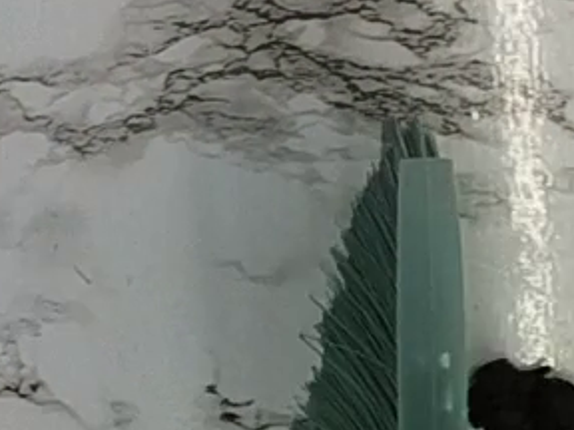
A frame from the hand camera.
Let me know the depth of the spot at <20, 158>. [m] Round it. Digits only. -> 0.21
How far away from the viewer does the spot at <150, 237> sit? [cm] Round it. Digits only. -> 20
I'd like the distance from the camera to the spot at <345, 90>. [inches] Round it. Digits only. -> 7
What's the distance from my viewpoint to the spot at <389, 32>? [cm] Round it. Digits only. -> 19
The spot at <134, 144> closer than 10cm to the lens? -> no
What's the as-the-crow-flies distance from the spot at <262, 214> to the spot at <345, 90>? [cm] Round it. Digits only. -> 4
